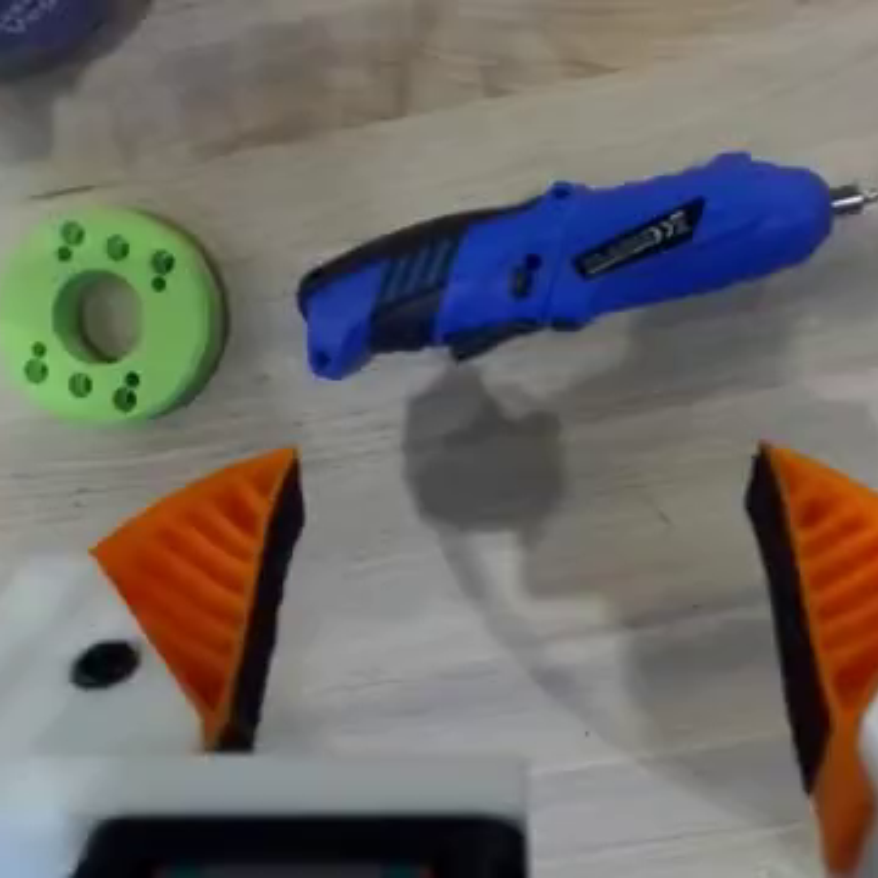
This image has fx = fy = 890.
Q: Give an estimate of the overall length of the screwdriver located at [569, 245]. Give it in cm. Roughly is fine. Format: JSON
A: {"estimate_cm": 20}
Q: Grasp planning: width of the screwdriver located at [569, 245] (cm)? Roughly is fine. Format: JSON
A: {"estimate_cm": 5}
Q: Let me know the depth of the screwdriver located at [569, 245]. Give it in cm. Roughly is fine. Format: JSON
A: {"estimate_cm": 30}
